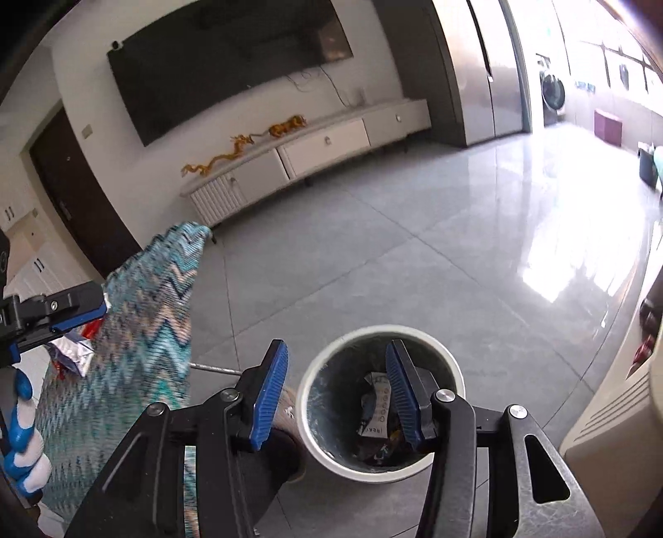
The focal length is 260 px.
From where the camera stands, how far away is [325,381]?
0.410 meters

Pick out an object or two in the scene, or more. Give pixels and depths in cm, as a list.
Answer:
- bin (454,364): 32.6 cm

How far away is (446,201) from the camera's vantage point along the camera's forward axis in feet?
3.599

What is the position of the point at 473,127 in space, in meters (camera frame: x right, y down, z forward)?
(0.991, -1.114, 1.403)

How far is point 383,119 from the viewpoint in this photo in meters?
1.488

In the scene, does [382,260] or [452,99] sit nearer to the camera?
[382,260]

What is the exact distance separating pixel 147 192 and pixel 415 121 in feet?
6.569

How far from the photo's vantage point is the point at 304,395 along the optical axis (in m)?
0.369

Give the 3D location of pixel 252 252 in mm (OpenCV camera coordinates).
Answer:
(-430, -152, 1266)

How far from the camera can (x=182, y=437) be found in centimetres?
6.1

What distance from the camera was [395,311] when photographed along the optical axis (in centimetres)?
75.3

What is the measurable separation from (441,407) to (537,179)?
160.0cm

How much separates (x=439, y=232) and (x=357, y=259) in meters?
0.346

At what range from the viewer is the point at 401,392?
0.088m

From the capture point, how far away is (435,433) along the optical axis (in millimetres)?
65

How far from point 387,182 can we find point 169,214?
4.952 ft

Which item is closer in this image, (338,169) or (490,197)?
(490,197)

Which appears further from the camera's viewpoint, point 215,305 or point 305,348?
point 215,305
